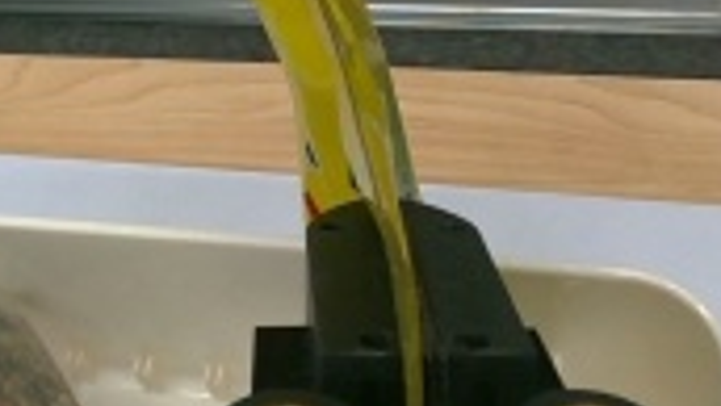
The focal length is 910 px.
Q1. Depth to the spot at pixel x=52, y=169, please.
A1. 369 millimetres or so.

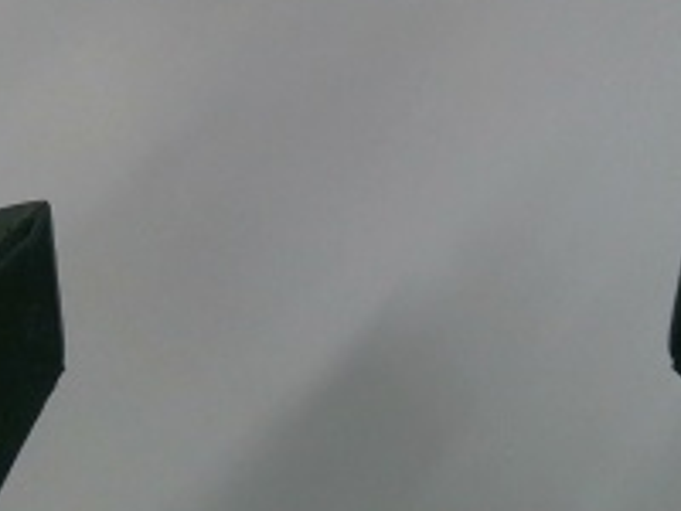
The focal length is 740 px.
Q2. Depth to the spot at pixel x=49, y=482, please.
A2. 154 millimetres or so.

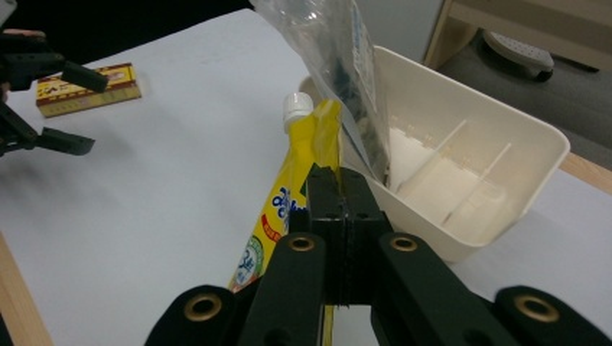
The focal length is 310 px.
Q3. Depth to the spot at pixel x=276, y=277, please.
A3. 61 millimetres or so.

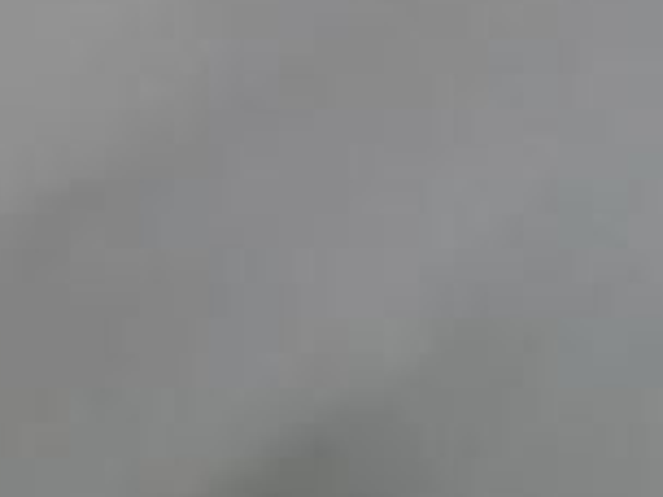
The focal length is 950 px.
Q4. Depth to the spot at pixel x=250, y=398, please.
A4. 157 millimetres or so.

